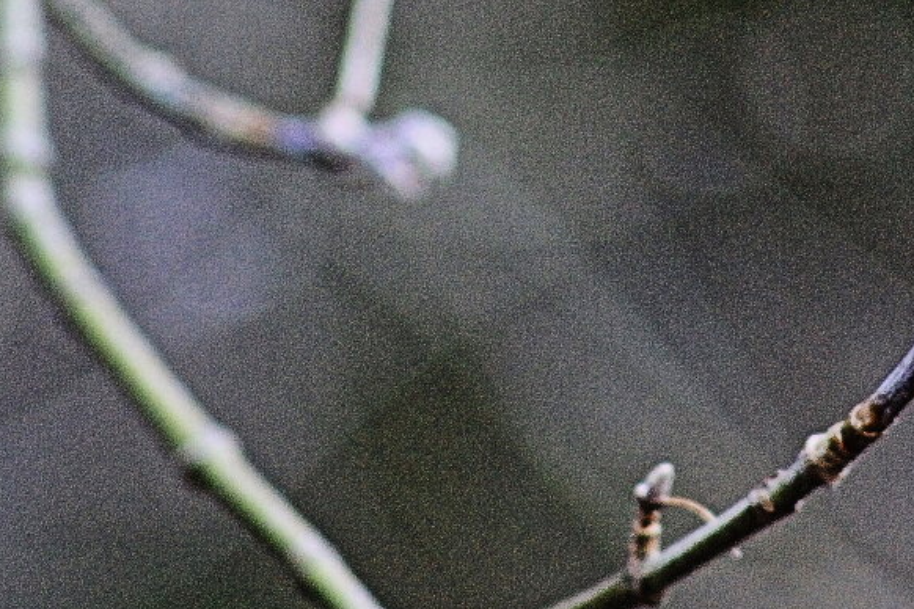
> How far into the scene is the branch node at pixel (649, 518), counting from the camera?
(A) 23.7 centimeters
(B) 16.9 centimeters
A
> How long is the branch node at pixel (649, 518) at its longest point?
1.4 centimeters
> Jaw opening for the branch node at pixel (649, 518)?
0.3 centimeters
